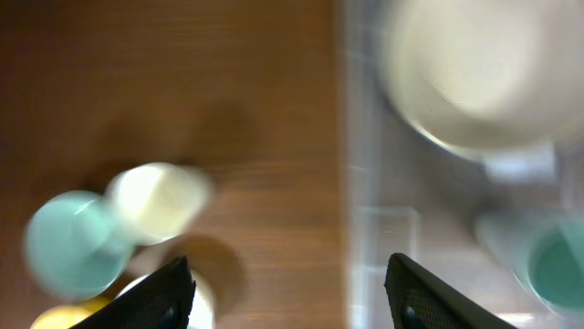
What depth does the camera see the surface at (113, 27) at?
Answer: The camera sees the surface at (113, 27) at a depth of 37 cm.
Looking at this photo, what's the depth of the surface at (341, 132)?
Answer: The photo places the surface at (341, 132) at a depth of 35 cm.
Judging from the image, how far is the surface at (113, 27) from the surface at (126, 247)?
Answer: Measured in 3D, the distance from the surface at (113, 27) to the surface at (126, 247) is 28 cm.
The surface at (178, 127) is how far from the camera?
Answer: Relative to the camera, the surface at (178, 127) sits at a depth of 37 cm.
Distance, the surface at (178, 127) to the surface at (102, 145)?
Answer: Measured in 3D, the distance from the surface at (178, 127) to the surface at (102, 145) is 11 cm.
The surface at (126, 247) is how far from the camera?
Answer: The depth of the surface at (126, 247) is 39 cm.
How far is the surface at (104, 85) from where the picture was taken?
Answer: From where the picture was taken, the surface at (104, 85) is about 38 cm away.
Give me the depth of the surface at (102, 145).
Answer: The surface at (102, 145) has a depth from the camera of 38 cm.
